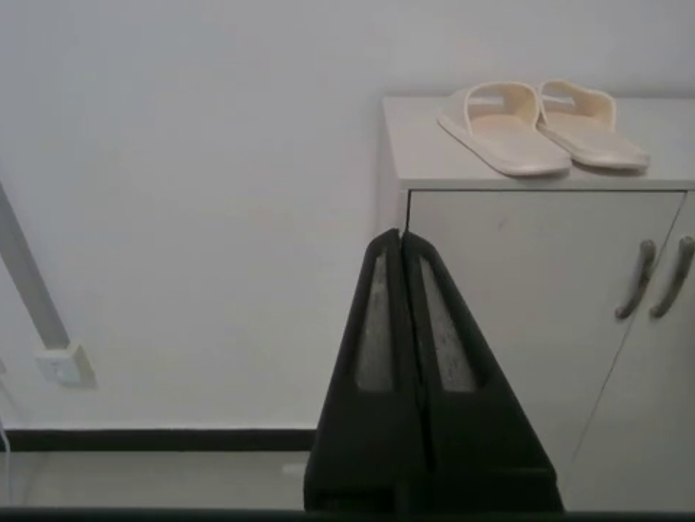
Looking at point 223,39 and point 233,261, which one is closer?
point 223,39

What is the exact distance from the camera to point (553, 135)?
333 mm

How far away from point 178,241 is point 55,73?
0.204m

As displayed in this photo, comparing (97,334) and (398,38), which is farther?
(97,334)

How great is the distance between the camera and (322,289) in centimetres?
59.3

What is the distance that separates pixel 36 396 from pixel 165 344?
0.752 feet

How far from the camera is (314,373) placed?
67.2cm

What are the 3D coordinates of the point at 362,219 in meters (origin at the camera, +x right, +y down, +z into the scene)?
(0.017, -0.048, 0.544)

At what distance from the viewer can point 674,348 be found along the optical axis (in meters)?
0.384

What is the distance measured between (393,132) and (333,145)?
144mm

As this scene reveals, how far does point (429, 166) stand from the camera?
309 millimetres

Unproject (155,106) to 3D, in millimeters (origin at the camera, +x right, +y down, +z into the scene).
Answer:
(-193, -155, 478)

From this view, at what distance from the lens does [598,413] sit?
0.428 m

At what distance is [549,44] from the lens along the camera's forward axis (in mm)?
460

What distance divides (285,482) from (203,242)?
39.8 cm

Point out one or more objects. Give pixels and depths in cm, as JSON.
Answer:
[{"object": "handle", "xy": [643, 280], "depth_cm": 33.7}]

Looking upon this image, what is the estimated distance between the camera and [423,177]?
0.960 feet

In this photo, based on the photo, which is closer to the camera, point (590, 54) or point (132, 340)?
point (590, 54)
